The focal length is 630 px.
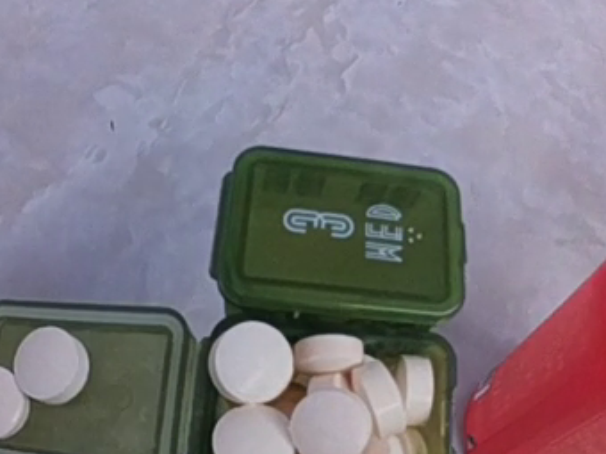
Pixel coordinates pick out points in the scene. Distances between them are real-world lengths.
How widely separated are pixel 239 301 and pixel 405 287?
2.7 centimetres

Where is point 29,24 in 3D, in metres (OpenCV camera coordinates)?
(-0.129, -0.098, 0.269)

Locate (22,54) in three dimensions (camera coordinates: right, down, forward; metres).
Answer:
(-0.126, -0.079, 0.258)

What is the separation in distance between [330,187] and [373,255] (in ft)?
0.04

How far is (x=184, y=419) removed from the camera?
0.303ft

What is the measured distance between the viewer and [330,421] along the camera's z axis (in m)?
0.09

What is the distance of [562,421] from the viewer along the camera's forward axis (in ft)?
0.45

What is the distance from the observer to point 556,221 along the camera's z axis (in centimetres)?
24.7

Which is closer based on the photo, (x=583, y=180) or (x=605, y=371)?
(x=605, y=371)

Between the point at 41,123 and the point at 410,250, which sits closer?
the point at 410,250

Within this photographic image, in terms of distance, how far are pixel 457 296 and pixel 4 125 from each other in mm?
204

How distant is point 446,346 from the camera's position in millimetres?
101

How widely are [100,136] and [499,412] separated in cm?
17.6

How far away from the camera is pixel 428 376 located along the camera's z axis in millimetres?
96

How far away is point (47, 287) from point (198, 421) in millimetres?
126

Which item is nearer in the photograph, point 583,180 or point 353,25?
point 583,180

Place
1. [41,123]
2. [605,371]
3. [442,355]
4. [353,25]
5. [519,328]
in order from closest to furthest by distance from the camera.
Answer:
[442,355] < [605,371] < [519,328] < [41,123] < [353,25]

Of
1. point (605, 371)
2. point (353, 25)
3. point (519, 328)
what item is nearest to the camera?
point (605, 371)

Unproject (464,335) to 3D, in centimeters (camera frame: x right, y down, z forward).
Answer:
(5.6, 3.7, 21.1)

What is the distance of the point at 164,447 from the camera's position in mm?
89

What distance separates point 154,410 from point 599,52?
33.1 centimetres

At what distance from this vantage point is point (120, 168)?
23.0cm

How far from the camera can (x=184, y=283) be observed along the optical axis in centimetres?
20.7
